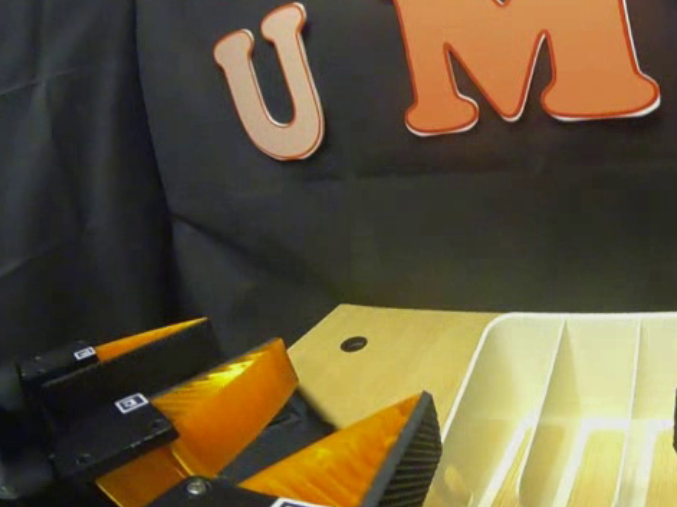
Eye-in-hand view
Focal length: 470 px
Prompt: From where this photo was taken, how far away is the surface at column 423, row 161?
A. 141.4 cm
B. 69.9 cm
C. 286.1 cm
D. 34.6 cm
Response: B.

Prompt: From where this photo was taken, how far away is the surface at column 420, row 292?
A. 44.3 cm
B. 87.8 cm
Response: B.

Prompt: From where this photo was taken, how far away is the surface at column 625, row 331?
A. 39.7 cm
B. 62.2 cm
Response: A.

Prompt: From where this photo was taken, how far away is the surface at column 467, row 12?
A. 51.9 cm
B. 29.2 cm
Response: A.

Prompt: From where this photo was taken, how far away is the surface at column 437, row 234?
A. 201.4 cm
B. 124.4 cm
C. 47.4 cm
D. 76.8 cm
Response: D.

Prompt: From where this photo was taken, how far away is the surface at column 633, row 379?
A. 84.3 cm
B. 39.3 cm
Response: B.

